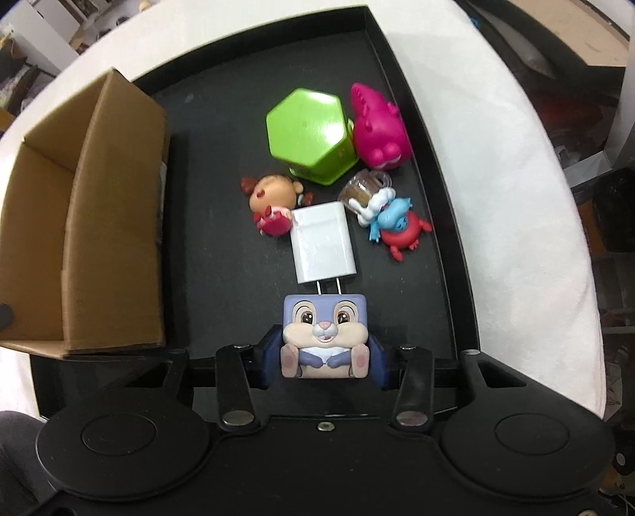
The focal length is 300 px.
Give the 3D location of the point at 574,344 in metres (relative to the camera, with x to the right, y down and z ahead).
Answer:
(0.172, 0.056, 0.146)

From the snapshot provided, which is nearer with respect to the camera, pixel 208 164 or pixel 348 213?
pixel 348 213

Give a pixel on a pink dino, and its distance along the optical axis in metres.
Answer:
(379, 127), 0.162 metres

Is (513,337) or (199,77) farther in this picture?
(199,77)

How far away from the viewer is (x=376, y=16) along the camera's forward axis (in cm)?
22.8

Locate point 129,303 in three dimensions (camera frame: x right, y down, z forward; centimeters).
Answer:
(-12.3, 2.5, 15.6)

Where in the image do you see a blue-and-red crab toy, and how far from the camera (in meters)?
(397, 226), 0.168 meters

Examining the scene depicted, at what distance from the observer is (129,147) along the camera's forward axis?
15.9 cm

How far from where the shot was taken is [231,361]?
0.274 ft

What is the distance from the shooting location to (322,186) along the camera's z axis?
0.638ft

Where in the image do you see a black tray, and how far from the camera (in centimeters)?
(421, 131), 16.8 centimeters

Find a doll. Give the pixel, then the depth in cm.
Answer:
(274, 202), 17.0 cm

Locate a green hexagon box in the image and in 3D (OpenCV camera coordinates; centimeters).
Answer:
(310, 135), at (-0.8, -7.0, 15.1)

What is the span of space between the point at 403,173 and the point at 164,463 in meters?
0.197

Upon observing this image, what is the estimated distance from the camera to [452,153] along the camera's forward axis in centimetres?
18.5

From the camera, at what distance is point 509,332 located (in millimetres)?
158

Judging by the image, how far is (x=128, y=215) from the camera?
0.530 feet

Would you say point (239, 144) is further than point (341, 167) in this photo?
Yes

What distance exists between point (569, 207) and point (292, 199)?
205mm

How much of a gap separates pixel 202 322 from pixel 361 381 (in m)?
0.113

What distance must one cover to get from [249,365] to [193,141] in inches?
8.10

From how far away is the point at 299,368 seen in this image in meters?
0.120

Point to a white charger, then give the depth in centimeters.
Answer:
(322, 242), 17.1 centimeters
